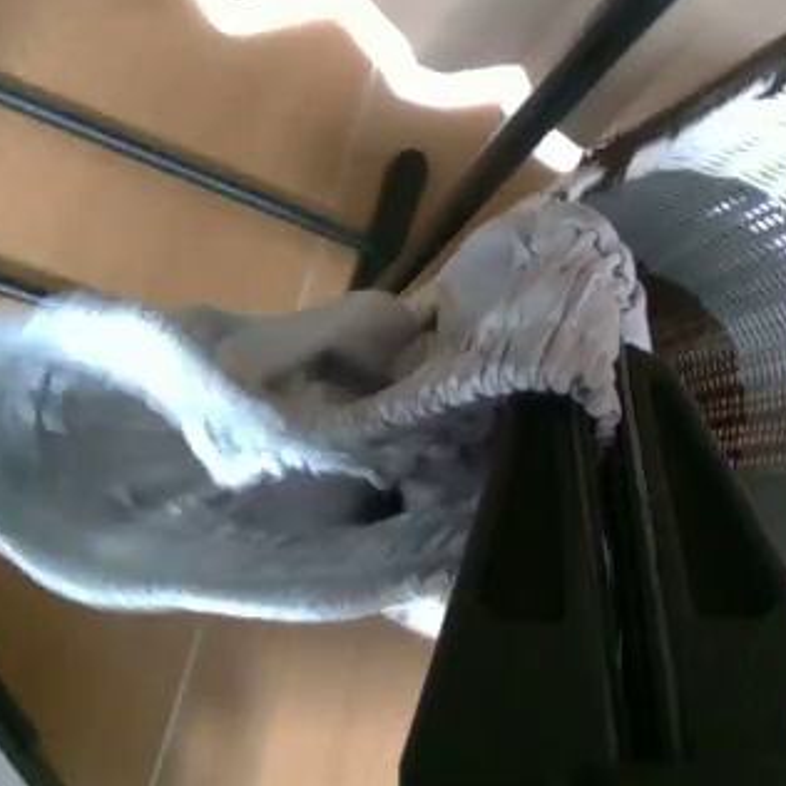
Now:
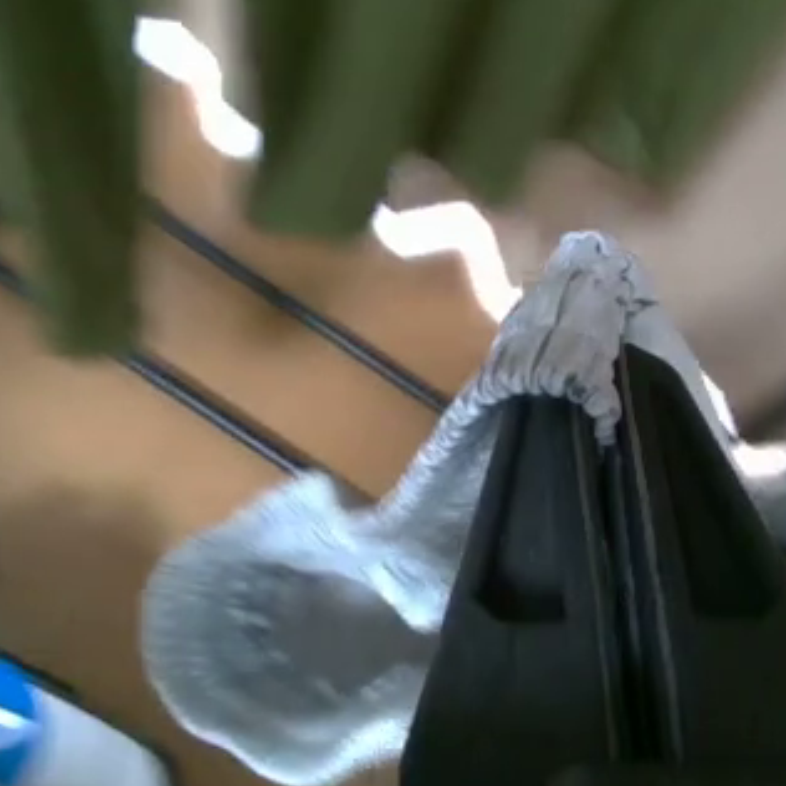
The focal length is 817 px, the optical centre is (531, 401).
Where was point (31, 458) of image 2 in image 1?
out of view
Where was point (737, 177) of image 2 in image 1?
out of view
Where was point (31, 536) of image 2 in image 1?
out of view
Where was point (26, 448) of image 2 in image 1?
out of view
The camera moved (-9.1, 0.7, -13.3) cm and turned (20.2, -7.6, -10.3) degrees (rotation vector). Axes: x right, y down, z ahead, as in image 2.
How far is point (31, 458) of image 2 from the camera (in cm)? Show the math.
Same point in image 1: out of view, so can't triangulate
Estimated depth ≈ 77.0 cm
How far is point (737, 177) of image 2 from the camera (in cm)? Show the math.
Same point in image 1: out of view, so can't triangulate
Estimated depth ≈ 74.6 cm
